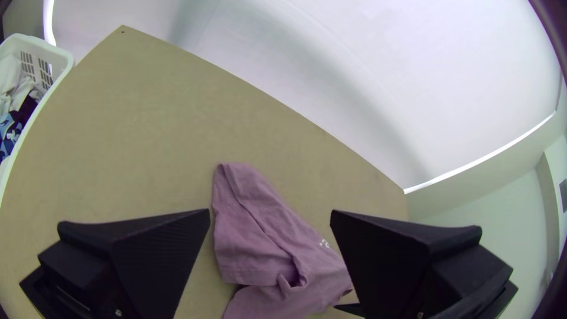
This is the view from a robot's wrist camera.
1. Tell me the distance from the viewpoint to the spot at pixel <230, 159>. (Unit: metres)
0.353 m.
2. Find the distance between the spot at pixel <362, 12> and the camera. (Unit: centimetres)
Somewhere near 32.0 cm.
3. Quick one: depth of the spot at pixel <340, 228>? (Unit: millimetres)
It's roughly 94 mm from the lens.
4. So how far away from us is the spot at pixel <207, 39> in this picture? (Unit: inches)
Its depth is about 17.0 in.
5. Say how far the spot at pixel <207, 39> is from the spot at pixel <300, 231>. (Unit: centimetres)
They're about 49.0 cm apart.
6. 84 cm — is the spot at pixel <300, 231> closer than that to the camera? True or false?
true
